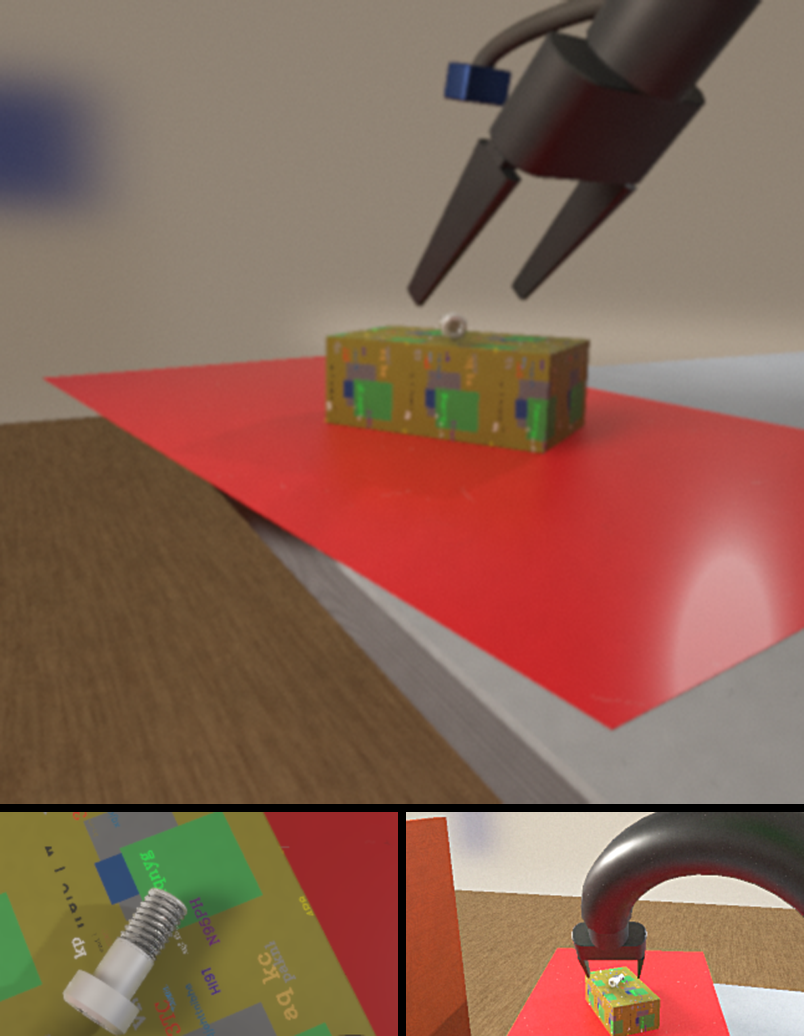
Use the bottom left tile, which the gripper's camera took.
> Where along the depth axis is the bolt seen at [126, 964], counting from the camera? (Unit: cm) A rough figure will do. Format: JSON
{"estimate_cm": 14}
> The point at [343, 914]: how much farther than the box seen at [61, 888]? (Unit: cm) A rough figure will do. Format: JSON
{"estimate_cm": 8}
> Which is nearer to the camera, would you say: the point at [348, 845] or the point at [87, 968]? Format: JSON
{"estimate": "point at [87, 968]"}
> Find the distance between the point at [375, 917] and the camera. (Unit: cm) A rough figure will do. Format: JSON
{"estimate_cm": 25}
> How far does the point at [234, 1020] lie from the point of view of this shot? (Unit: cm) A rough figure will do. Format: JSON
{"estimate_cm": 16}
